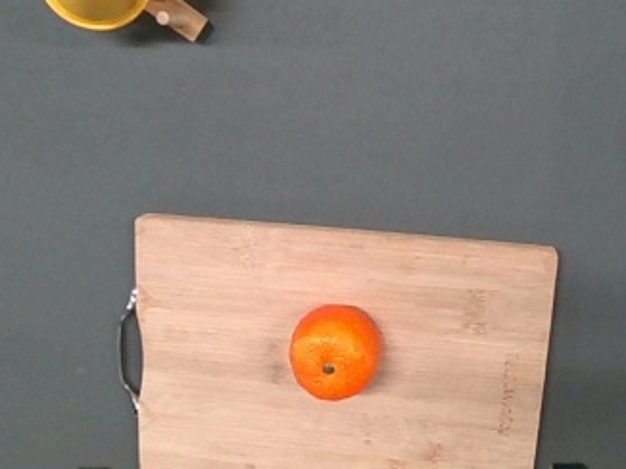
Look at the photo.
- The orange at (x=335, y=339) from the wooden board at (x=434, y=444), distance? Tell me briefly.
- About 5.5 inches, straight-line.
- I'd like to know the width of the orange. Tell me briefly.
- 2.5 inches wide.
